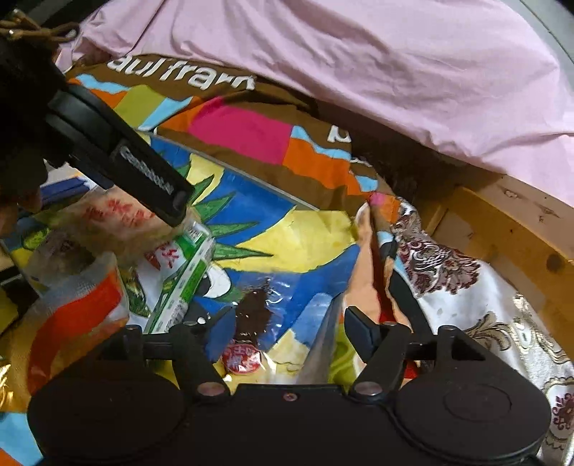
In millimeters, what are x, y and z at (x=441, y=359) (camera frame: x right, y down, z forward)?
(45, 33, 66)

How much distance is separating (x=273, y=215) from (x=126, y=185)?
0.669 feet

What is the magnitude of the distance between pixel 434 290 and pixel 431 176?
0.39 metres

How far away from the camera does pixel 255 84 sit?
1.305 feet

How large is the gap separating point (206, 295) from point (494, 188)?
0.48 meters

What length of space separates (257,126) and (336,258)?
0.768ft

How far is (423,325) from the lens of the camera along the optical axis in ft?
0.71

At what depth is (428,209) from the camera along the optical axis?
51.8cm

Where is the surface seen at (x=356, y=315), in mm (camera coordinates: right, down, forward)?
(28, 29, 111)

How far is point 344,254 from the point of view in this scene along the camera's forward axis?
0.849 feet

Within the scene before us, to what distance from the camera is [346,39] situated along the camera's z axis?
386 mm

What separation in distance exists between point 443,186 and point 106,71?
2.373ft

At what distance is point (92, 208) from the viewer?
0.16m

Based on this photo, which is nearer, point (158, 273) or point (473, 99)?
point (158, 273)

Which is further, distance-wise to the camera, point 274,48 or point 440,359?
point 274,48

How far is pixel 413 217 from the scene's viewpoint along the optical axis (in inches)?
16.23

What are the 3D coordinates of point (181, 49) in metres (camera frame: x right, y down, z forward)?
(-0.239, -0.433, 0.432)

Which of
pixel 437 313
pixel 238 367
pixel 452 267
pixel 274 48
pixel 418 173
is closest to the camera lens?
pixel 238 367

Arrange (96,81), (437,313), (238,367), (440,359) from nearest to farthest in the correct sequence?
(440,359)
(238,367)
(437,313)
(96,81)

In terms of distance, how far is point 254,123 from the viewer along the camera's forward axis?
36.5 centimetres

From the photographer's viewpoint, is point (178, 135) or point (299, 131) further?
point (299, 131)

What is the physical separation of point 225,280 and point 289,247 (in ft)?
0.28

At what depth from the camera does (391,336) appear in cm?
8.5
